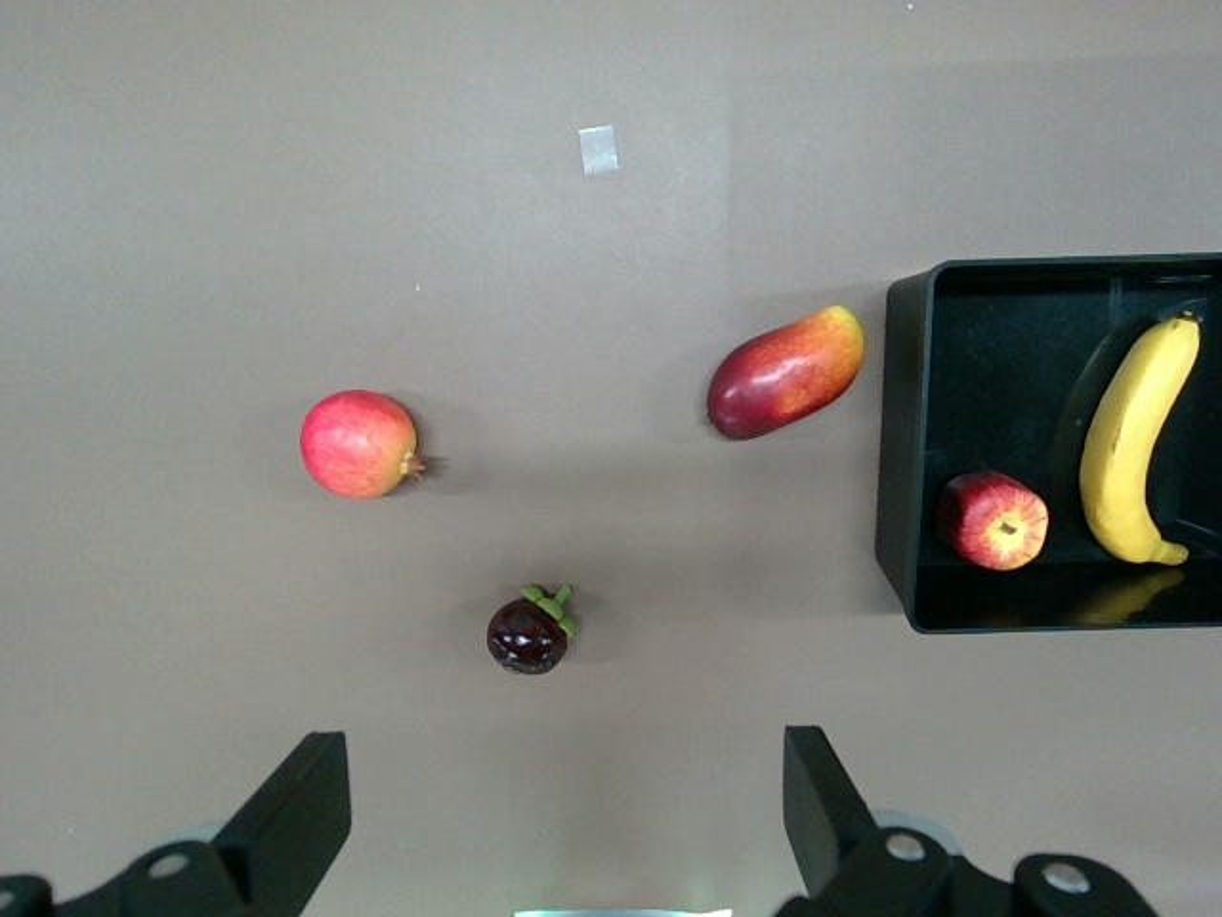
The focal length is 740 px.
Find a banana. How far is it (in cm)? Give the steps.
Location: (1142, 390)
Opposite edges: (1130, 562), (1143, 335)
Size in pixels = sqrt((1143 - 1130)^2 + (562 - 335)^2) = 227 px
Real size: about 16.9 cm
Distance = focal length * real size / size in pixels = 740 * 16.9 / 227 = 55.1 cm
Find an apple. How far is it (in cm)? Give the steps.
Location: (990, 516)
Opposite edges: (971, 559), (1012, 477)
Size in pixels = sqrt((1012 - 971)^2 + (559 - 477)^2) = 92 px
Real size: about 6.5 cm
Distance = focal length * real size / size in pixels = 740 * 6.5 / 92 = 52.3 cm
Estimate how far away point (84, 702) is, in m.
0.621
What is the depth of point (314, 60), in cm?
50.2
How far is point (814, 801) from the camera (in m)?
0.124
